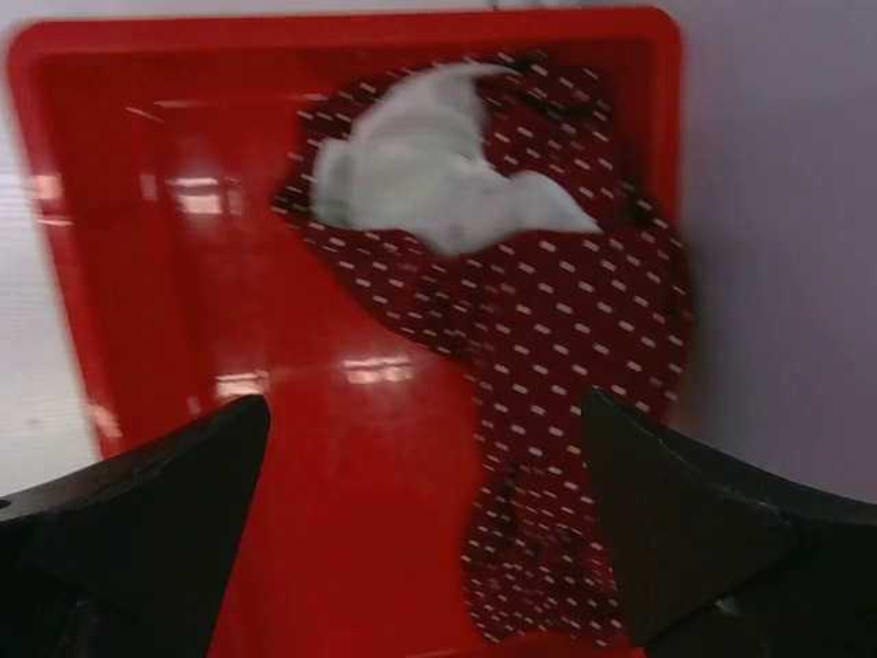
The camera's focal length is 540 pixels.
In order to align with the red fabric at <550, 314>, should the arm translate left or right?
right
